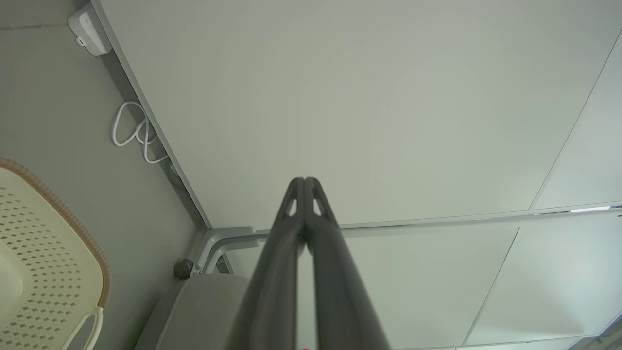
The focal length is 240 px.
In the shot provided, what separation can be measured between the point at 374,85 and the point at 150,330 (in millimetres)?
855

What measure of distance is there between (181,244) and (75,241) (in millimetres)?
492

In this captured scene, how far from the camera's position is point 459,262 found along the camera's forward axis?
969 mm

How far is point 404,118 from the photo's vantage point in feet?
2.098

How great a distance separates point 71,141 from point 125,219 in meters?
0.225

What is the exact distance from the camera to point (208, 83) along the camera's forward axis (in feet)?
1.924

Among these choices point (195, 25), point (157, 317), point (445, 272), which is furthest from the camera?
point (445, 272)

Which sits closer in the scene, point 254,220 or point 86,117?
point 86,117

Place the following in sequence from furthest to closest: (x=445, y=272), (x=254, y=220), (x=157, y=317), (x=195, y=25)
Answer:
(x=445, y=272) > (x=254, y=220) > (x=157, y=317) > (x=195, y=25)

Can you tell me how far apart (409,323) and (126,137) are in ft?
5.093

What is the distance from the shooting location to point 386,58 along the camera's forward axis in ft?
1.823

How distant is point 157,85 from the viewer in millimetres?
588

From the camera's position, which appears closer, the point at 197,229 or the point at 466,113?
the point at 466,113

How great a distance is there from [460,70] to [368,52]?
9.38 inches

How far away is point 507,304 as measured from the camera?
1.112m

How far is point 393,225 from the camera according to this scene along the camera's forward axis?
0.863 m

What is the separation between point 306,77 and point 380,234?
62.1 centimetres

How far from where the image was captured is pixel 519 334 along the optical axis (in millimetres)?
1299

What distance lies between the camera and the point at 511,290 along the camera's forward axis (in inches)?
41.37

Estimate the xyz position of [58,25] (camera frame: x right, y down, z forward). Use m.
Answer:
(-0.551, -0.310, 0.473)

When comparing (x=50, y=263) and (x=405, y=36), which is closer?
(x=50, y=263)

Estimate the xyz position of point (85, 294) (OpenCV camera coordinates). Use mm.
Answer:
(-382, 216, 376)

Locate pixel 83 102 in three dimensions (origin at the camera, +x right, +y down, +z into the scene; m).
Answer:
(-0.527, -0.151, 0.523)
